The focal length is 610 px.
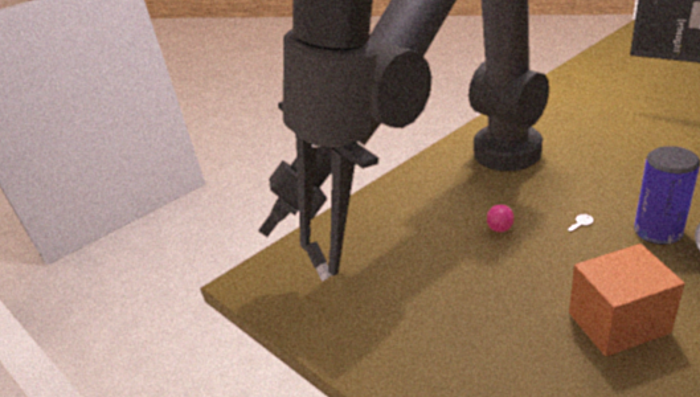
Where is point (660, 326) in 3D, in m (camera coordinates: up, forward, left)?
(-0.145, 0.658, -0.355)

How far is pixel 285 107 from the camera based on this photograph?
431 mm

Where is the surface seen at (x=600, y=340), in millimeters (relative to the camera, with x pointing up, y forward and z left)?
(-161, 662, -284)

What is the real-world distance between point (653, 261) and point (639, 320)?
0.239 ft

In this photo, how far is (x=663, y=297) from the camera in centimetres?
63.1

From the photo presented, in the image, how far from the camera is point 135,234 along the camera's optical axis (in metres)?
2.135

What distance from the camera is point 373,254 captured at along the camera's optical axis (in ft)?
2.868

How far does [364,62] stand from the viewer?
1.303ft

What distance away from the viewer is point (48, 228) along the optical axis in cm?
201.8

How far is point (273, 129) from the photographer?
2.670m

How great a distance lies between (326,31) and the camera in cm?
38.5

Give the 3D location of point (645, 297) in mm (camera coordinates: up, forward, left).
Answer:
(-105, 622, -316)

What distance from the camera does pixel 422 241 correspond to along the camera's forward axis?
0.883 m
